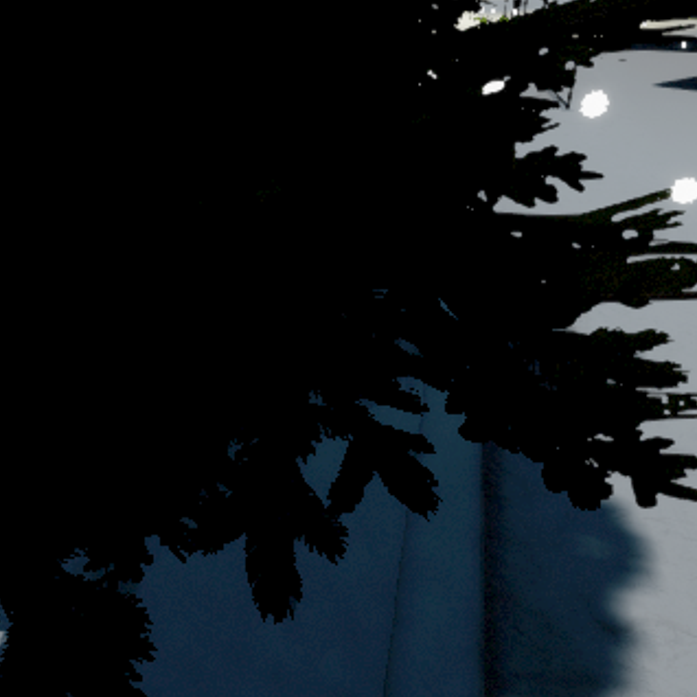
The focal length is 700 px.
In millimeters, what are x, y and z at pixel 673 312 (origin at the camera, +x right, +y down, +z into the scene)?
(2552, -207, 6453)

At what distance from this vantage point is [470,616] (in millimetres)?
3069

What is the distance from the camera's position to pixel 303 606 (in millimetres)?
3103

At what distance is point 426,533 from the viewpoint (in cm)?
352

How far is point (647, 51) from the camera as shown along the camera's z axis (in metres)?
22.1

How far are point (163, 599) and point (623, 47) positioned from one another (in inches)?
105

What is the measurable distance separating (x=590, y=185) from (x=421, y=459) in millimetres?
6858

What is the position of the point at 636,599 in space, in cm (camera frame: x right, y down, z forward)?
(130, 121, 347)

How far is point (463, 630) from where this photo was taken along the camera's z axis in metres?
3.01

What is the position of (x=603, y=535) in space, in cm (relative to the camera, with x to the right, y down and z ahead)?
(128, 102, 387)

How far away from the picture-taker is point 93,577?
10.4ft

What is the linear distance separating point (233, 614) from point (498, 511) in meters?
1.67

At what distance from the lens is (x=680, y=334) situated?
609cm

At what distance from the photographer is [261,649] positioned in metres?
2.85

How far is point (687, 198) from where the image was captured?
4841 mm
